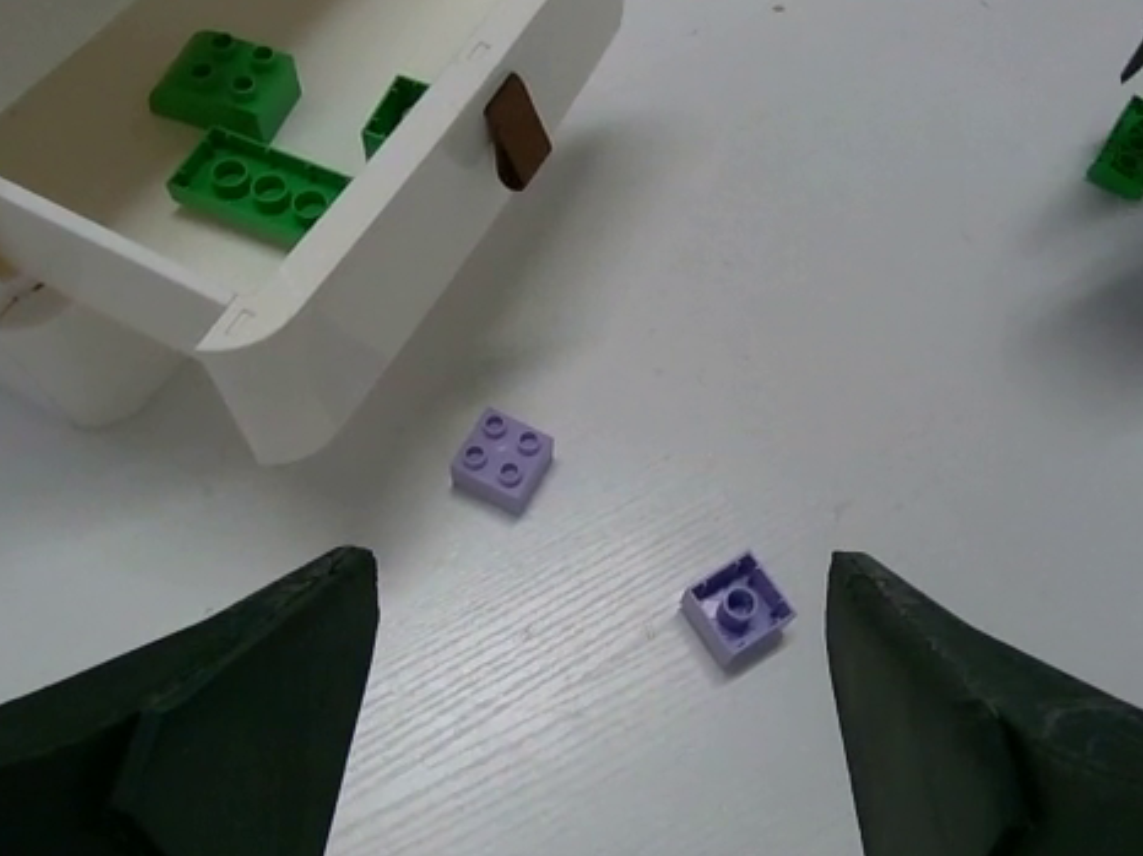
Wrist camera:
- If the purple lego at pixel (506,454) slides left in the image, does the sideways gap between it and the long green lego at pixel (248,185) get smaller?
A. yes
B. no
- A
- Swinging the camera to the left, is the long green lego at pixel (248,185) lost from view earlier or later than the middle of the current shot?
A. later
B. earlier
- A
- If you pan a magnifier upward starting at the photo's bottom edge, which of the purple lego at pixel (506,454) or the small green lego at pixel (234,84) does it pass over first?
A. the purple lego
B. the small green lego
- A
